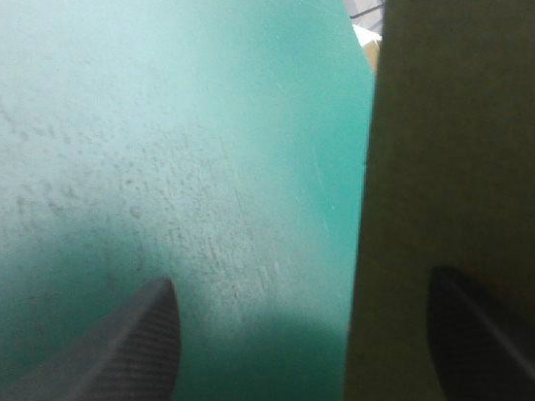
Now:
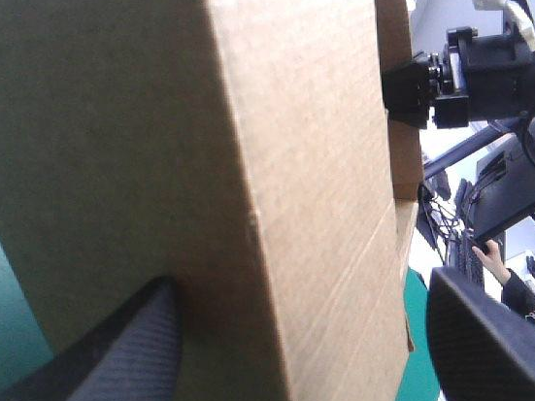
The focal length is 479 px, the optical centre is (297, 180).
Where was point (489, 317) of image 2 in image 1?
on the gripper
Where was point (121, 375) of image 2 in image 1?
on the gripper
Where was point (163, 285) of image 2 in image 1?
on the gripper
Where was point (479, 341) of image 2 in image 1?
on the gripper
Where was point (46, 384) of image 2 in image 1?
on the gripper
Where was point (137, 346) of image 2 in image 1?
on the gripper
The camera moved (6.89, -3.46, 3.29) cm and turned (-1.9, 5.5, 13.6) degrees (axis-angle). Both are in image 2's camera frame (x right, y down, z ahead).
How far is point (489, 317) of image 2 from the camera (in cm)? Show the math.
In image 1: it moves with the camera, so can't triangulate
Estimated depth ~ 9.1 cm
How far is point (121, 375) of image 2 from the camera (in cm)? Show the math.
In image 1: it moves with the camera, so can't triangulate
Estimated depth ~ 8.5 cm
